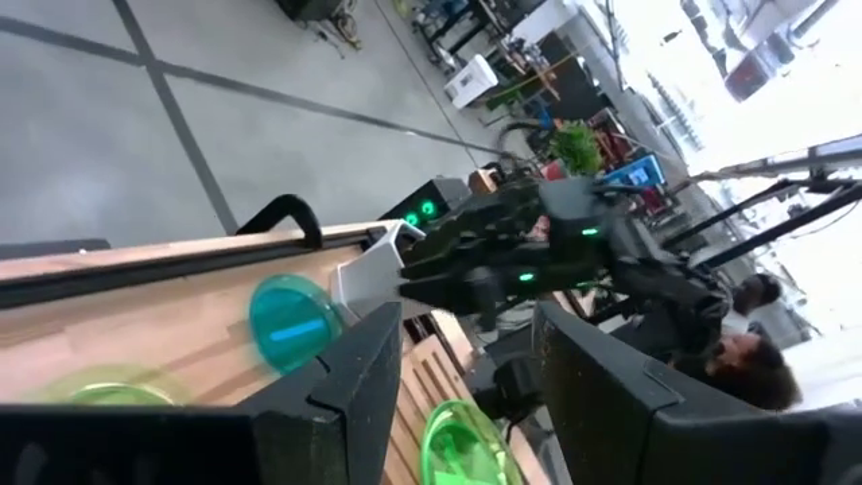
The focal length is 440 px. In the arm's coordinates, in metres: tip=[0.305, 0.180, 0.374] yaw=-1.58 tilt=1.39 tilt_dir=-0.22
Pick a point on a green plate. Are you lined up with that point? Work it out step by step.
Green plate: pixel (465, 457)
Spot straight below the gripper: below the image
Error right in the image ≈ 0.273 m
Error up in the image ≈ 0.152 m
Image right, in the arm's axes = (cos(yaw), sin(yaw)) = (cos(-1.58), sin(-1.58)) = (-0.009, -1.000)
Image up, in the arm's axes = (-sin(yaw), cos(yaw)) = (1.000, -0.009)
Move = error right × image right + error up × image up = 0.273 × (-0.009, -1.000) + 0.152 × (1.000, -0.009) = (0.150, -0.274) m
Target = tip + move = (0.305, 0.180) + (0.150, -0.274) = (0.455, -0.094) m
Distance to move = √(0.150² + (-0.274)²) = 0.312 m
Lined up (within 0.02 m)? 0.312 ≥ 0.02, so no
